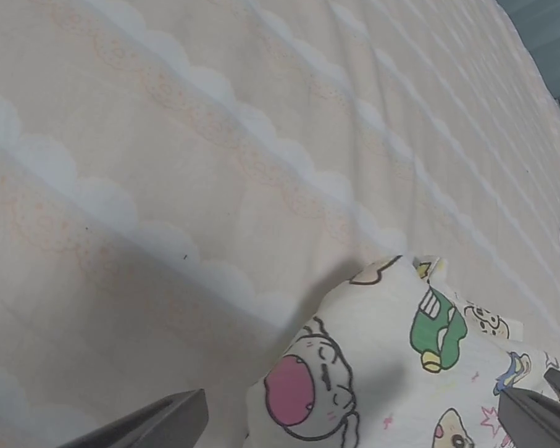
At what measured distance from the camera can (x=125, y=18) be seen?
0.14 meters

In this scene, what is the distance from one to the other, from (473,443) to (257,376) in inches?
5.31

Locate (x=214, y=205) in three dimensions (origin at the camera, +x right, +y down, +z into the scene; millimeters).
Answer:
(-29, -8, 143)

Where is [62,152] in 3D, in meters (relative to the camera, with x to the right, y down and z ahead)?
(-0.085, -0.028, 0.115)

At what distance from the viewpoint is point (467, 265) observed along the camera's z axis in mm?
241

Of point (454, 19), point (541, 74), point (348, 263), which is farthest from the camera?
point (541, 74)

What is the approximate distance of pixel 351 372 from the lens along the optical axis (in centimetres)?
11.3

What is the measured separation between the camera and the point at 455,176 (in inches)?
10.47

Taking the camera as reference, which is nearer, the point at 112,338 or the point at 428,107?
the point at 112,338

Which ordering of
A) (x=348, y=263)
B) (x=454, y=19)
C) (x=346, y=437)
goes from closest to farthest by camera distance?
1. (x=346, y=437)
2. (x=348, y=263)
3. (x=454, y=19)

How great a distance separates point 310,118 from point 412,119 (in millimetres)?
115

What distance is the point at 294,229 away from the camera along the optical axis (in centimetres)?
16.1

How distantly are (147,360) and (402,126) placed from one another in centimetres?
23.0

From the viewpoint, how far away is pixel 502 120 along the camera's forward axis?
0.40 metres

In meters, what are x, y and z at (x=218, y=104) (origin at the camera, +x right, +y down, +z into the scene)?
(-0.032, -0.059, 0.156)

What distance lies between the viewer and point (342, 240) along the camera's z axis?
0.574 ft

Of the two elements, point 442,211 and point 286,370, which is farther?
point 442,211

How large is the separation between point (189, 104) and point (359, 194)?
0.11 metres

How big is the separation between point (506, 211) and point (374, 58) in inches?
9.44

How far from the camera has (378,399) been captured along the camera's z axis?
11.3cm

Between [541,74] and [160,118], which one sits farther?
[541,74]

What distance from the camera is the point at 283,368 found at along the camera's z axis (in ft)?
0.38

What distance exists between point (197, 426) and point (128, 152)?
105 millimetres
